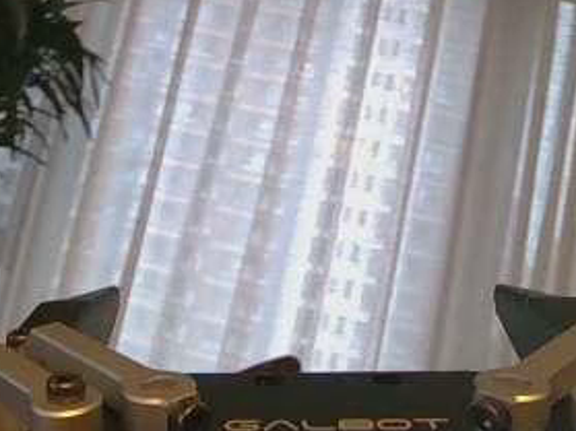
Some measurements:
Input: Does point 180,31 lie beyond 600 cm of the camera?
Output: no
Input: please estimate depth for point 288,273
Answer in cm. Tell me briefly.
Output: From the viewpoint of this photo, point 288,273 is 244.3 cm away.
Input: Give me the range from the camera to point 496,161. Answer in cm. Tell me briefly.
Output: From the viewpoint of this photo, point 496,161 is 246.2 cm away.
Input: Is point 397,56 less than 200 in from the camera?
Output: yes
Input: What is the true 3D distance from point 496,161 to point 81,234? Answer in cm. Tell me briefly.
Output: The distance from point 496,161 to point 81,234 is 126.9 cm.
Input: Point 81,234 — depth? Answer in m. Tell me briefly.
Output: The depth of point 81,234 is 2.464 m.
